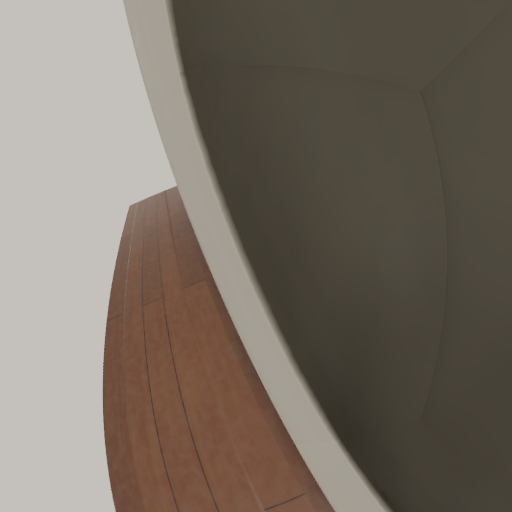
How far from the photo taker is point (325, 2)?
7.7cm

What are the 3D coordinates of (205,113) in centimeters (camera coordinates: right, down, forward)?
(-10.4, -29.2, 43.2)

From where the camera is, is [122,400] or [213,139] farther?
[122,400]

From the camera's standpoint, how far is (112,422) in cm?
75.2

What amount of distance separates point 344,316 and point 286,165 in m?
0.160

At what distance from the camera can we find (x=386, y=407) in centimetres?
19.7

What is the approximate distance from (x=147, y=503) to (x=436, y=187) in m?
1.085

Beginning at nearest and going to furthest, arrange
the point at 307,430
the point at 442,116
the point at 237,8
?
the point at 307,430 < the point at 442,116 < the point at 237,8

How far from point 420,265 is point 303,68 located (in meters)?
0.146

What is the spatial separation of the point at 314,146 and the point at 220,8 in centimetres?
21.2

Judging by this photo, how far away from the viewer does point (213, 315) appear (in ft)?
3.872

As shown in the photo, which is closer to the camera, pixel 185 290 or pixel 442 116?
pixel 442 116

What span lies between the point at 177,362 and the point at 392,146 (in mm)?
1117

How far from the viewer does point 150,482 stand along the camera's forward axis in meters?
0.543

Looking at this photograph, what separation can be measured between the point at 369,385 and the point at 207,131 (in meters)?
0.545

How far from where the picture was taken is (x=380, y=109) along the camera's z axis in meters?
0.095

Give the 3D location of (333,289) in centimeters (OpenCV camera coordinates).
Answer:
(7.7, 3.3, 23.3)

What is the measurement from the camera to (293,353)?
0.565m

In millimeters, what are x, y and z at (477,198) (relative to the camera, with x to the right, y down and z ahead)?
(89, -23, 67)

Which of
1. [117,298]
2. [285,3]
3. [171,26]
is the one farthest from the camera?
[117,298]

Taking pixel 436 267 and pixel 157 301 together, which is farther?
pixel 157 301

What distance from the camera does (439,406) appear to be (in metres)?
0.118

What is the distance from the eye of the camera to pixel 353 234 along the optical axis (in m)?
0.167
